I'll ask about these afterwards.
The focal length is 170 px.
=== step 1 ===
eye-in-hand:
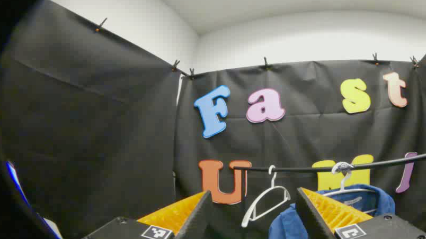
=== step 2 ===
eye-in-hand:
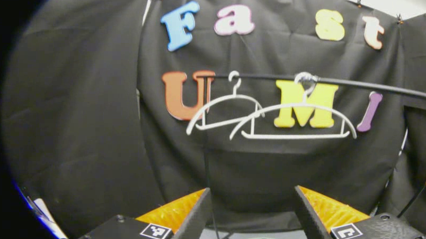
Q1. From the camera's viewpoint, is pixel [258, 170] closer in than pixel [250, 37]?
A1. no

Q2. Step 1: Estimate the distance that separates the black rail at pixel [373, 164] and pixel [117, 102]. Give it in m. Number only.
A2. 1.004

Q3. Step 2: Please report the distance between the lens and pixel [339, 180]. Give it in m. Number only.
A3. 0.764

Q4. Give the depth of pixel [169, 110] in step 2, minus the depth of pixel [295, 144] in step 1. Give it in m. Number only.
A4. 0.173

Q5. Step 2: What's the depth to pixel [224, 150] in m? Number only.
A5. 0.914

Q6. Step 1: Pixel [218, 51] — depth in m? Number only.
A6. 1.914

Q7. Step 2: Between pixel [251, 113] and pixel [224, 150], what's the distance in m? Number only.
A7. 0.281

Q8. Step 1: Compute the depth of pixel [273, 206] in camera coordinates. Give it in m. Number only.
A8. 0.689

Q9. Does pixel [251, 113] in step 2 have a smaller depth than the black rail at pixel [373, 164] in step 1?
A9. no

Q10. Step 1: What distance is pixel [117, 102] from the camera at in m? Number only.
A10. 0.748

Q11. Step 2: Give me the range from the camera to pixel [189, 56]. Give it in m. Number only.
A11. 0.828

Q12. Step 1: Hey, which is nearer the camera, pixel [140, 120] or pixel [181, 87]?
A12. pixel [140, 120]

